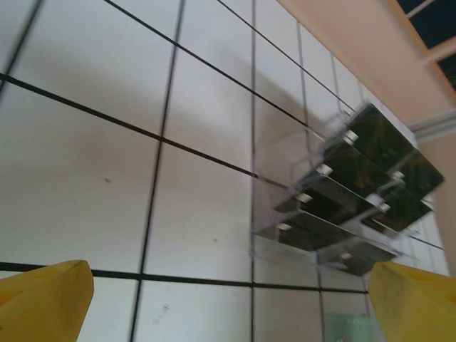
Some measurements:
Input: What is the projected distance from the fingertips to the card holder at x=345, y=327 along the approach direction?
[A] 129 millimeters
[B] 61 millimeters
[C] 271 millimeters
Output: A
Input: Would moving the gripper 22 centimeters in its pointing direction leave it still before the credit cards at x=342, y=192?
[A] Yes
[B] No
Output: B
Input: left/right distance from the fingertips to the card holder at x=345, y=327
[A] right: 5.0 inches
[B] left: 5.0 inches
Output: A
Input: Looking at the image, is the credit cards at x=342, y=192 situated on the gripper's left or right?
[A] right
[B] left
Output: A
